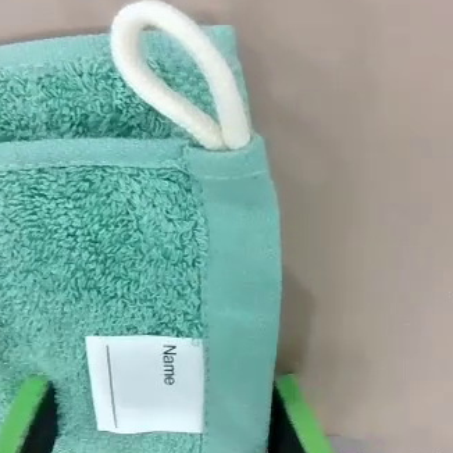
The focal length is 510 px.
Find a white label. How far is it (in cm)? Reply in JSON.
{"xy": [147, 378], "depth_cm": 13.1}
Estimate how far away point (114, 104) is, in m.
0.11
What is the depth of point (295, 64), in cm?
11.0
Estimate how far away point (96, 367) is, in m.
0.13
